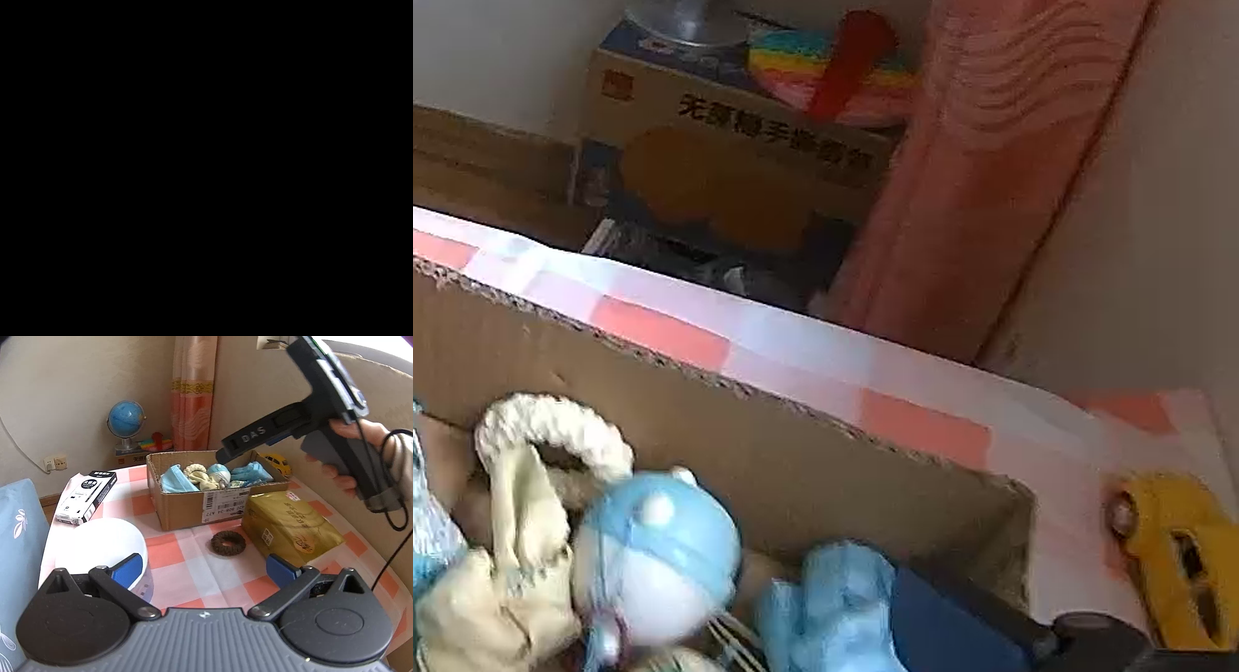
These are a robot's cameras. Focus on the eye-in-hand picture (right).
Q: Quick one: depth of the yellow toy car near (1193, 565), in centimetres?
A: 32.3 centimetres
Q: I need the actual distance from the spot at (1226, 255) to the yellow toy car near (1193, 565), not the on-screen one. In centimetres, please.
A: 23.2 centimetres
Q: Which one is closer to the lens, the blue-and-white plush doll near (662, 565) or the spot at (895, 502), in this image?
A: the blue-and-white plush doll near (662, 565)
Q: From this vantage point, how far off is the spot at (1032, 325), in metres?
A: 0.801 metres
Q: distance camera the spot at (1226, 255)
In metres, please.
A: 0.495 metres
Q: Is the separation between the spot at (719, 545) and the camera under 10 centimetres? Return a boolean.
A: false
